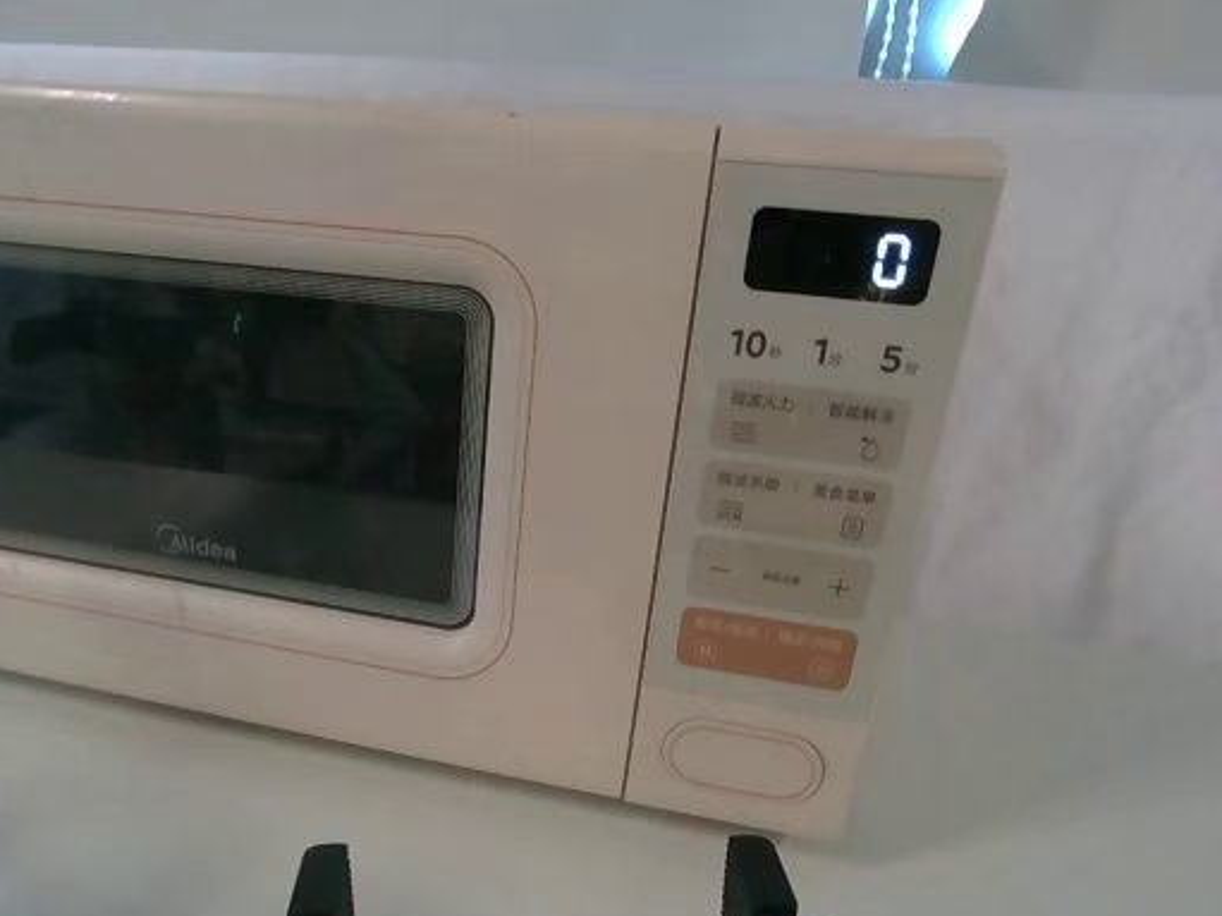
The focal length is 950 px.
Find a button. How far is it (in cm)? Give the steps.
Location: (742, 759)
Edges: (667, 749), (820, 771)
Apparent span = sqrt((820 - 667)**2 + (771 - 749)**2) = 155 px
Actual span ~ 5.5 cm
Depth = focal length * actual span / apparent span = 950 * 5.5 / 155 = 33.7 cm
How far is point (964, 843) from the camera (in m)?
0.373
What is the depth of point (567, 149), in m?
0.281
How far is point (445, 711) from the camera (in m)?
0.366
